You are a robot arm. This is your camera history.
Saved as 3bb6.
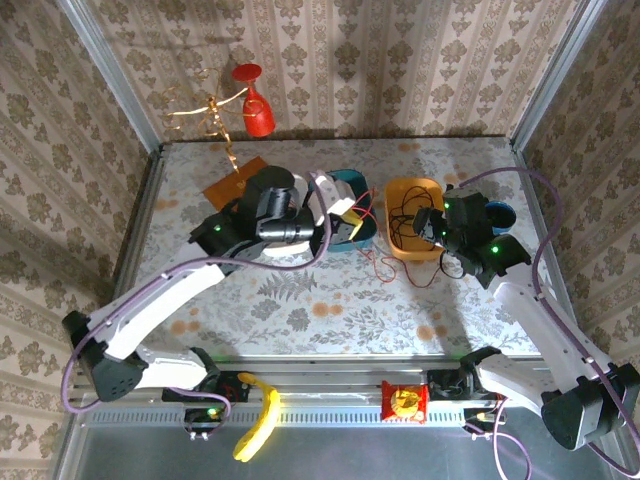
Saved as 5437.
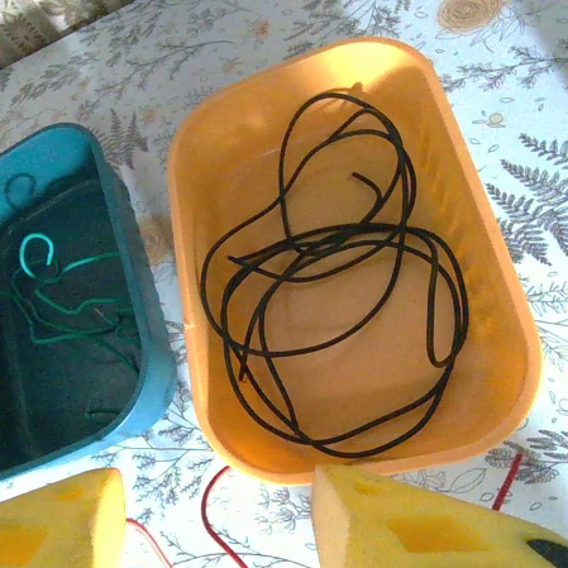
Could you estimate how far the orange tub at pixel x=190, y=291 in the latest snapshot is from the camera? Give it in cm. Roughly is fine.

28 centimetres.

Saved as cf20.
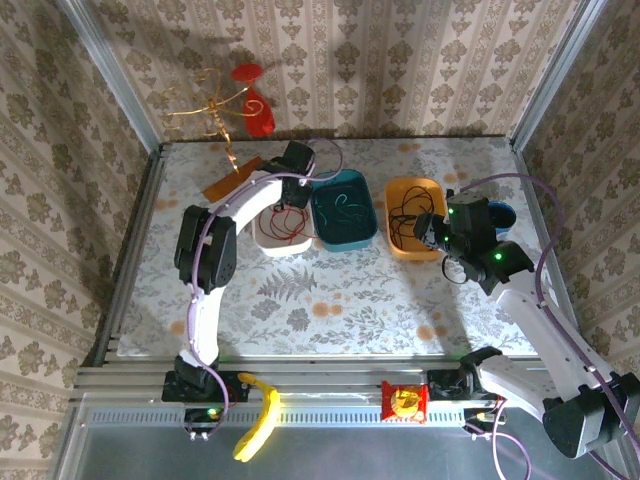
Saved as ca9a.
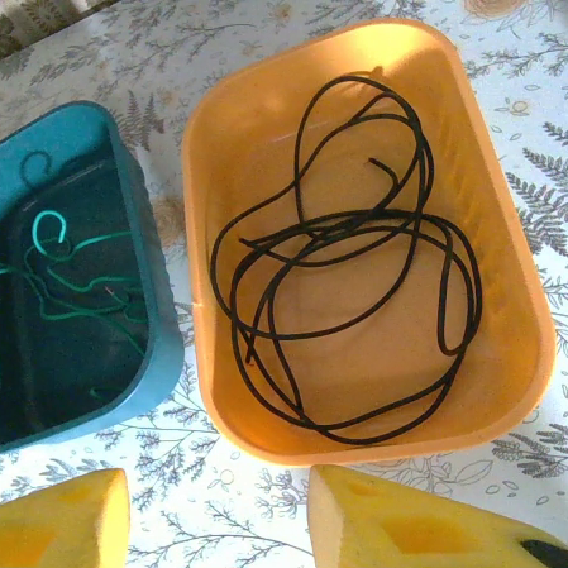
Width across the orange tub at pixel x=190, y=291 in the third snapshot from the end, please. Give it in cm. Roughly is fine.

16 centimetres.

